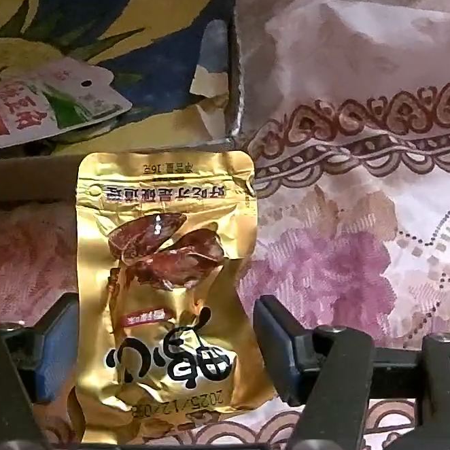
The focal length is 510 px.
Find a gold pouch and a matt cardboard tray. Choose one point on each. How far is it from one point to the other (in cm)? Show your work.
Gold pouch: pixel (165, 223), depth: about 15.3 cm
Matt cardboard tray: pixel (48, 177), depth: about 26.4 cm
Difference across the image: about 6.5 cm
Depth difference = 26.4 - 15.3 = 11.1 cm
Distance = sqrt(difference across the image^2 + depth difference^2) = sqrt(6.5^2 + 11.1^2) = 12.9 cm
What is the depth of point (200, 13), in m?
0.381
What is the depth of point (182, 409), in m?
0.132
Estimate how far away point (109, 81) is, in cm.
34.6
